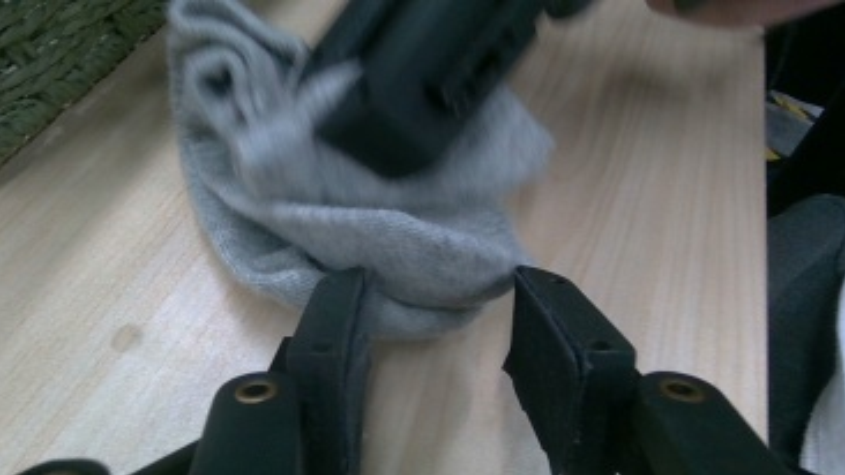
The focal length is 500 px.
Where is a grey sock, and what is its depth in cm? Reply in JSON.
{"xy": [389, 247], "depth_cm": 8.7}
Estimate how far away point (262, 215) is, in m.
0.09
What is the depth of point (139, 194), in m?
0.12
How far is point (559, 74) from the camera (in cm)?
18.1
